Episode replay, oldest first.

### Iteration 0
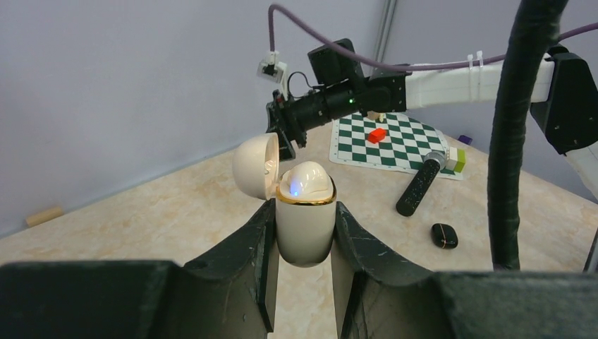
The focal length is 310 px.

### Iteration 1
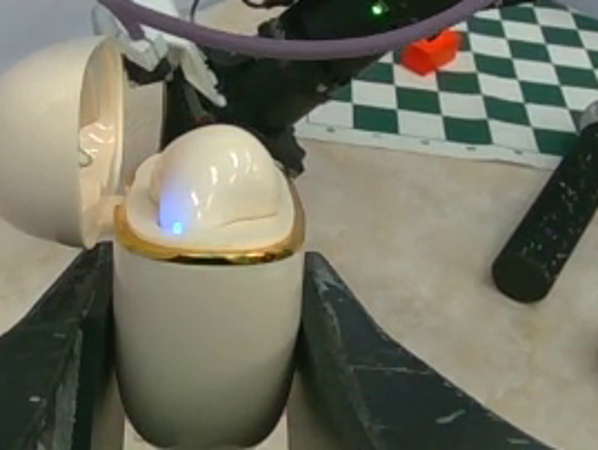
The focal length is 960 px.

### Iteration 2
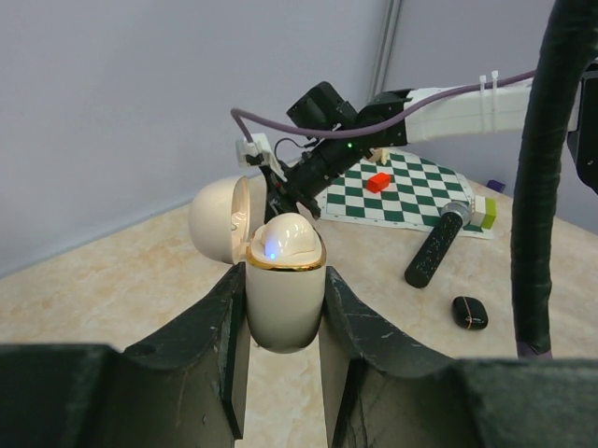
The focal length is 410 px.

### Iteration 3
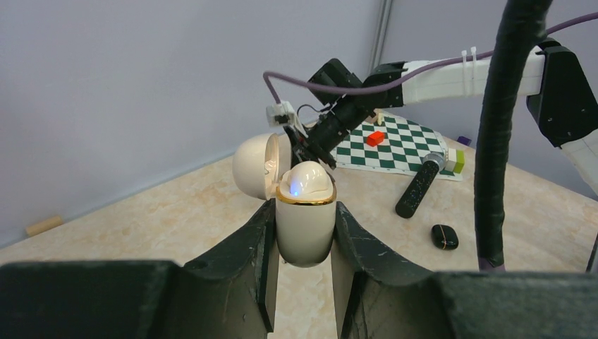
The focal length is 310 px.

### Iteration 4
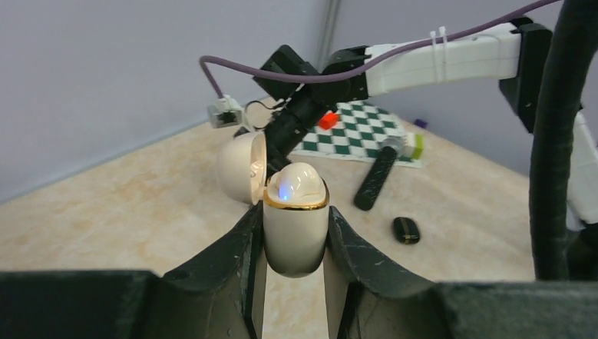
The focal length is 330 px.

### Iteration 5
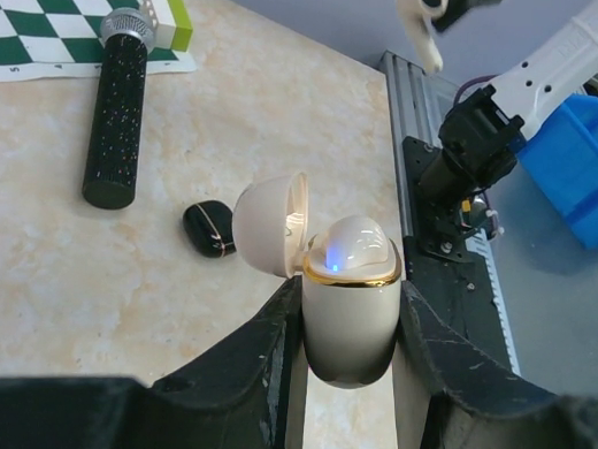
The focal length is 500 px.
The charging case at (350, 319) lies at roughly 4 in from the camera.
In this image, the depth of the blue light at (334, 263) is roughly 4 in.
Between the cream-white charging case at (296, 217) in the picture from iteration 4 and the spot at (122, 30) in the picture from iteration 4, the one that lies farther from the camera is the spot at (122, 30) in the picture from iteration 4.
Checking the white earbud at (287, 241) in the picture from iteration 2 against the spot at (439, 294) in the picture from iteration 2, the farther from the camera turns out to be the spot at (439, 294) in the picture from iteration 2.
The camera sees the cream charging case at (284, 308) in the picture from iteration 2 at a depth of 4 in.
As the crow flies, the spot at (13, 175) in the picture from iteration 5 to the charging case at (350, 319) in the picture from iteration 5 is 15 in.
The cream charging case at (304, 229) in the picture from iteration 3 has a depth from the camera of 4 in.
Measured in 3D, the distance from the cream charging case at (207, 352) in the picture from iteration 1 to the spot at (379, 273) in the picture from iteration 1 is 22 in.
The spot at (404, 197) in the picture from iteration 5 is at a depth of 24 in.
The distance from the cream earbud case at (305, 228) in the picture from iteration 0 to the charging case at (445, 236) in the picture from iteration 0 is 21 in.
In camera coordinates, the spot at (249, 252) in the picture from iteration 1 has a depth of 4 in.
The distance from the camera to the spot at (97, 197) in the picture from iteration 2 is 26 in.
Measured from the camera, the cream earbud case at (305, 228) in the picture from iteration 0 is 4 in away.
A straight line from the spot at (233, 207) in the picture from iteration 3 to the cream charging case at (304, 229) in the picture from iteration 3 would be 21 in long.
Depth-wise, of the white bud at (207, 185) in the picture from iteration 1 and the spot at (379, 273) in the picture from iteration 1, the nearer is the white bud at (207, 185) in the picture from iteration 1.
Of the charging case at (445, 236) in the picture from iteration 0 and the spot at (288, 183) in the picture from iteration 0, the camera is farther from the charging case at (445, 236) in the picture from iteration 0.
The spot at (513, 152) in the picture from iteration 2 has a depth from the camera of 36 in.
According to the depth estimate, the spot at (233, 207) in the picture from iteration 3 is 24 in from the camera.
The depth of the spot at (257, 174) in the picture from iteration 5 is 21 in.
